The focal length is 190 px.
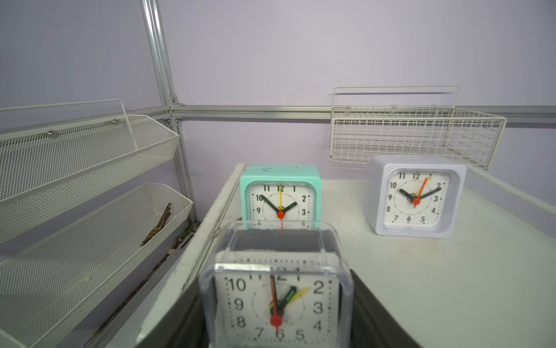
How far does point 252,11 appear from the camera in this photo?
1.562 feet

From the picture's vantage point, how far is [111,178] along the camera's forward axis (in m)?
0.329

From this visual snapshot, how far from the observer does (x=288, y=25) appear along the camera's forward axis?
0.466m

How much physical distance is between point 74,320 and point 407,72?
0.737 m

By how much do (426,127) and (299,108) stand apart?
0.991 feet

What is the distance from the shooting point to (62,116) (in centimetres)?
36.5

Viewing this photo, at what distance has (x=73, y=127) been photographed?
37.2 cm

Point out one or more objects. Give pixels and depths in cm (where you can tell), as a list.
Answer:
- dark-framed clock (277, 288)
- perforated metal mesh rack (75, 157)
- mint clock (280, 177): 13.9 cm
- stained white-painted shelf (421, 286): 12.9 cm

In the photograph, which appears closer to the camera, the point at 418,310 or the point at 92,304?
the point at 418,310

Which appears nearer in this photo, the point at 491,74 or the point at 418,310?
the point at 418,310

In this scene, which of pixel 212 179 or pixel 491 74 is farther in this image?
pixel 212 179

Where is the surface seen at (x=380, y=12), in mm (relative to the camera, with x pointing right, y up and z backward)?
(225, 313, -415)

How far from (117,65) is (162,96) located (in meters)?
0.137

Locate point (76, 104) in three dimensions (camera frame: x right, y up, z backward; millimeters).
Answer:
(-393, 120, -385)

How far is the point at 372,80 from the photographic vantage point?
1.505 feet

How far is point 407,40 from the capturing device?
1.373ft

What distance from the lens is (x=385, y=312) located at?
0.060 metres

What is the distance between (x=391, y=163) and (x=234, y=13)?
52.7 cm
